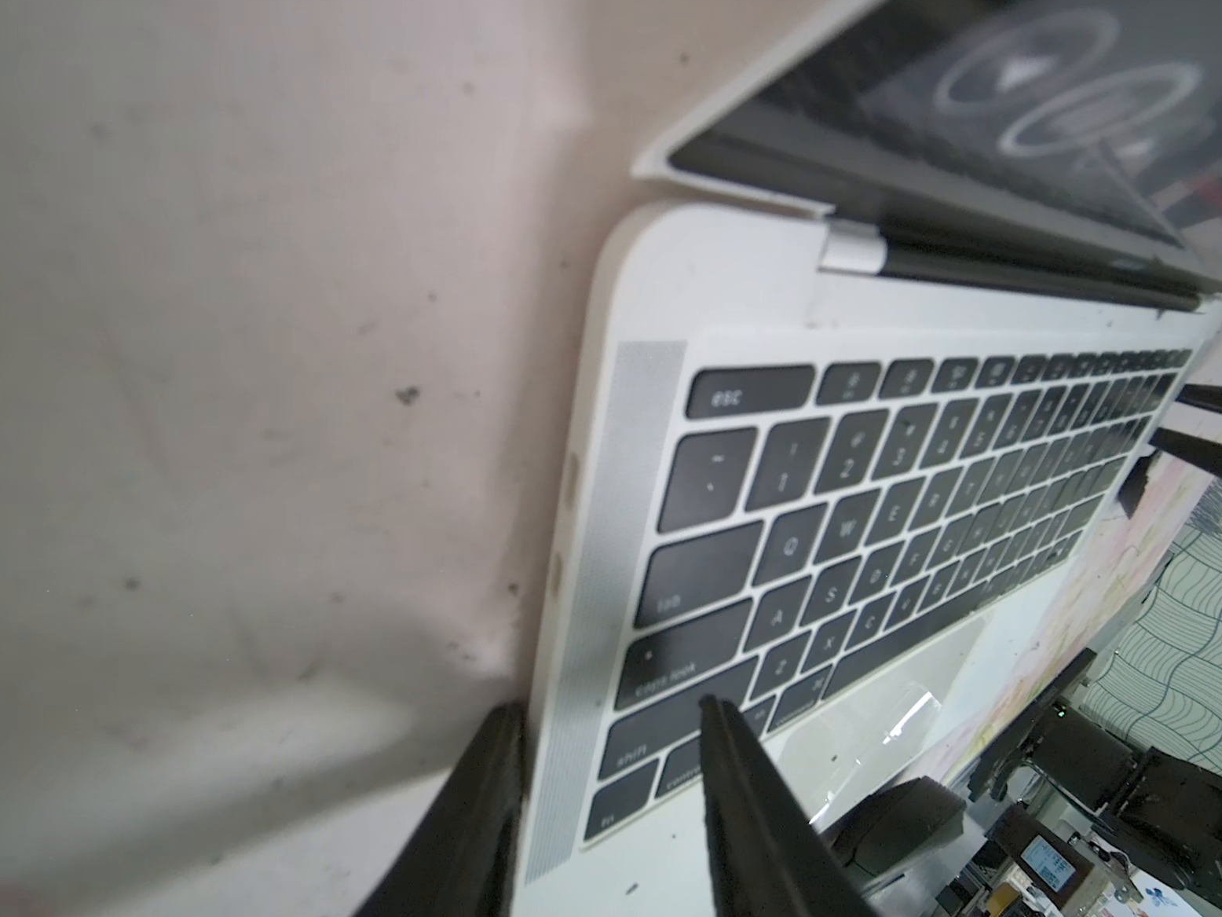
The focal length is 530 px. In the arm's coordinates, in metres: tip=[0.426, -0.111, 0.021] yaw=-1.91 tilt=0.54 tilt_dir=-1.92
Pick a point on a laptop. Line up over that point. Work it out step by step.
Laptop: pixel (896, 337)
Spot straight below the gripper: (612, 733)
Error right in the image ≈ 0.054 m
Error up in the image ≈ 0.061 m
Image right, in the arm's axes = (cos(yaw), sin(yaw)) = (cos(-1.91), sin(-1.91)) = (-0.333, -0.943)
Image up, in the arm's axes = (-sin(yaw), cos(yaw)) = (0.943, -0.333)
Move = error right × image right + error up × image up = 0.054 × (-0.333, -0.943) + 0.061 × (0.943, -0.333) = (0.040, -0.071) m
Goal = tip + move = (0.426, -0.111) + (0.040, -0.071) = (0.466, -0.182) m
Distance to move = √(0.040² + (-0.071)²) = 0.081 m
Lined up to begin with (within 0.02 m)? 0.081 ≥ 0.02, so no
